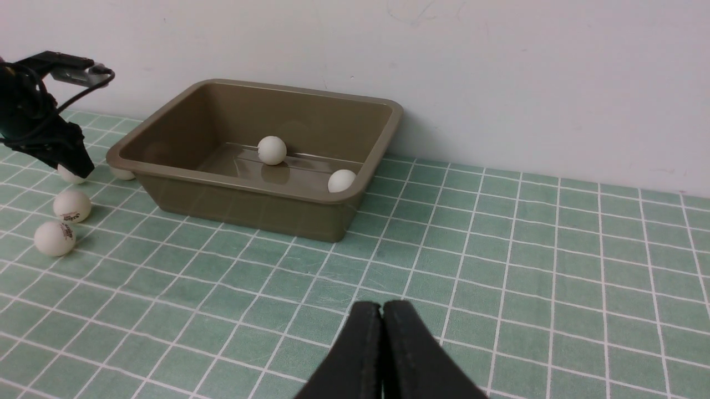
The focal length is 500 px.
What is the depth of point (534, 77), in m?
0.613
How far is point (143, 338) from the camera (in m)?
0.487
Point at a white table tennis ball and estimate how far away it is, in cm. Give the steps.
Location: (55, 239)
Edge pixels: (54, 221), (54, 256)
Span in pixels = 256 - 221 = 35 px
Physical span ≈ 3.9 cm
Depth = focal length · physical span / span in pixels = 500 · 3.9 / 35 = 55.7 cm
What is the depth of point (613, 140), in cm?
63.3
